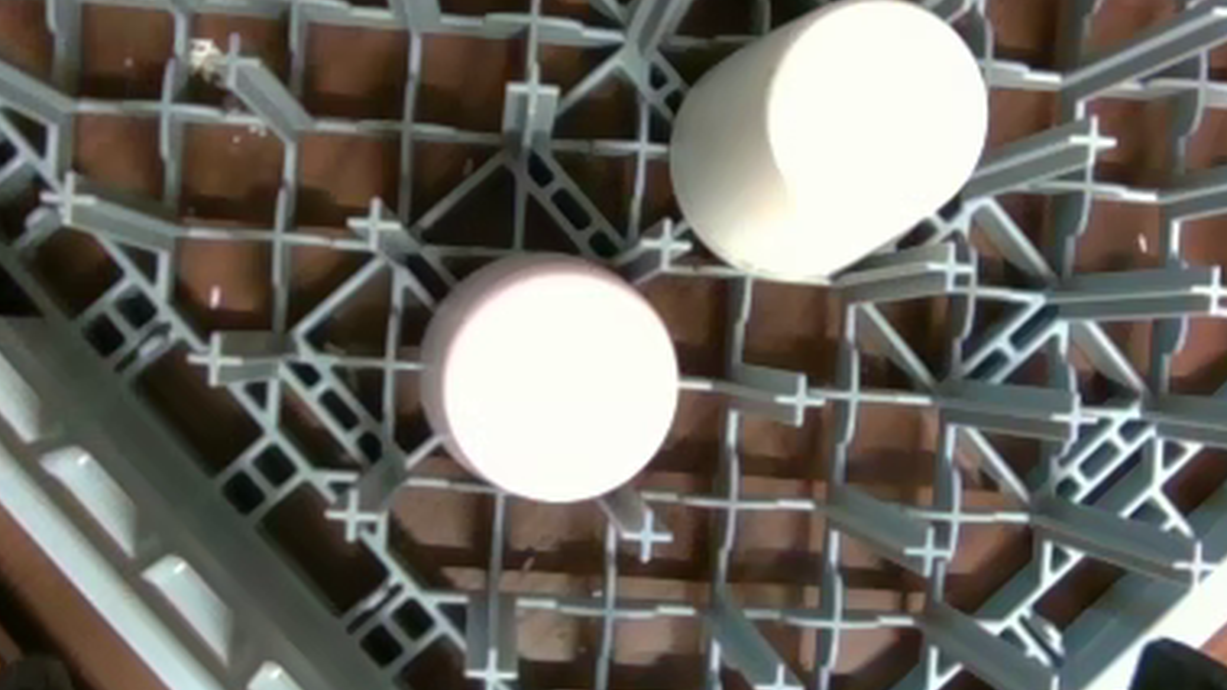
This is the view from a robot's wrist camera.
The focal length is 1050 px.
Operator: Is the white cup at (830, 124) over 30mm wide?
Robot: Yes.
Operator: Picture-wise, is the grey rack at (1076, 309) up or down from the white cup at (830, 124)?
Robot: Down.
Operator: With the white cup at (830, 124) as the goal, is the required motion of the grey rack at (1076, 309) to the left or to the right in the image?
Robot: Left.
